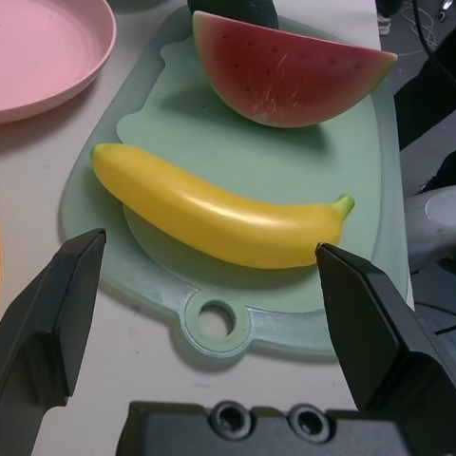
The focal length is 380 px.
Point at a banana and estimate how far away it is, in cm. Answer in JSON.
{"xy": [218, 214], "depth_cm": 20.1}
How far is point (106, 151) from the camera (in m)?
0.218
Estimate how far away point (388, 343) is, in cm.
8.2
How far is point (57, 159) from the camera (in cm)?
24.6
